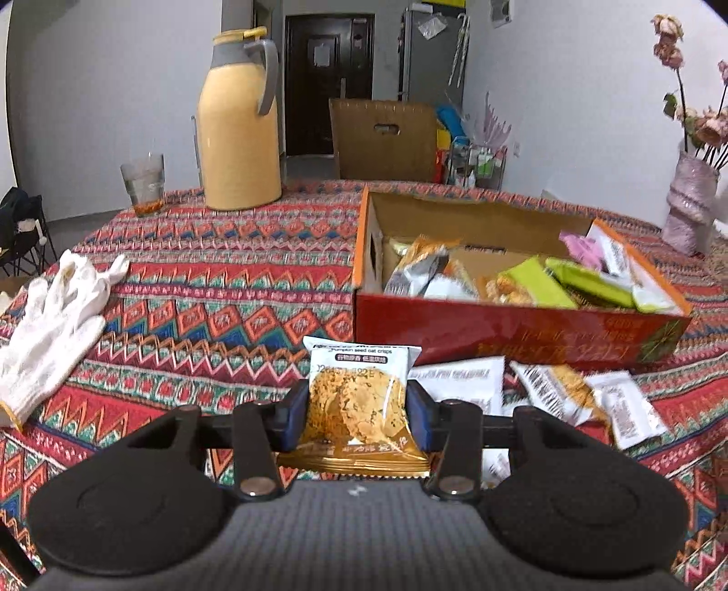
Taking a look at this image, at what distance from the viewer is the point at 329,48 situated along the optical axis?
11.924ft

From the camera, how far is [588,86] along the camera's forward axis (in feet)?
3.078

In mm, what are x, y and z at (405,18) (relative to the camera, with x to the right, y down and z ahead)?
(401, -2472, 2148)

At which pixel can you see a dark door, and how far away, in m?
[329, 82], 3.927 m

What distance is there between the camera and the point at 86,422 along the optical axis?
0.602 feet

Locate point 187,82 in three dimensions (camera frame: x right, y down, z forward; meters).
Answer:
(-1.350, -1.741, 2.006)

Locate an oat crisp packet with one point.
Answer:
[357,400]

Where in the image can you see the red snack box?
[514, 328]

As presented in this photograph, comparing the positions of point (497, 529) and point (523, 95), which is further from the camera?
point (523, 95)

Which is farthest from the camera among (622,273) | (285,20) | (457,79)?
(285,20)

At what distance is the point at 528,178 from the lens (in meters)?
1.601

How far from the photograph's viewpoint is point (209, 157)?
48.4 cm

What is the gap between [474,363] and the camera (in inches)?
9.20

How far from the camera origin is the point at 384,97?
4049mm

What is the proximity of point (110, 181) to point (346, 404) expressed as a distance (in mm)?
3417

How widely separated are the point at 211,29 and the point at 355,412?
114.72 inches

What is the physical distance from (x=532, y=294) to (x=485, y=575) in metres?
0.306

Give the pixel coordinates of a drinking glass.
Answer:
(144, 184)

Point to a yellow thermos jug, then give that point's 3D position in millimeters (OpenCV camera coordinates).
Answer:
[239,127], at (-185, -274, 455)

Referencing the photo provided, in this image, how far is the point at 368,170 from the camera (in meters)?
1.113

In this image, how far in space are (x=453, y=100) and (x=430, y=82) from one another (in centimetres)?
26.5

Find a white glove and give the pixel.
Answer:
(50, 328)

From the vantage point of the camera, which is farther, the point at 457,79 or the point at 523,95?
the point at 457,79
